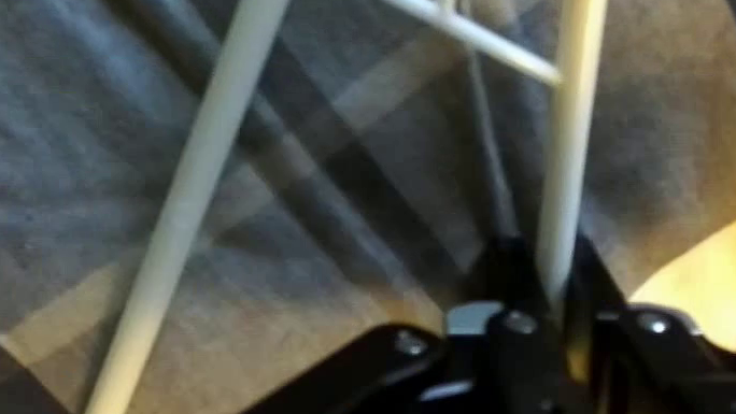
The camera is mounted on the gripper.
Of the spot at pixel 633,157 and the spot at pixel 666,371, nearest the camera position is the spot at pixel 666,371.
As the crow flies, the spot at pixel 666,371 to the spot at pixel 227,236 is 0.086m.
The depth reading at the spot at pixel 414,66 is 0.150m.
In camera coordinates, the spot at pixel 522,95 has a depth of 0.154m.
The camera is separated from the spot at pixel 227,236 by 0.157m.
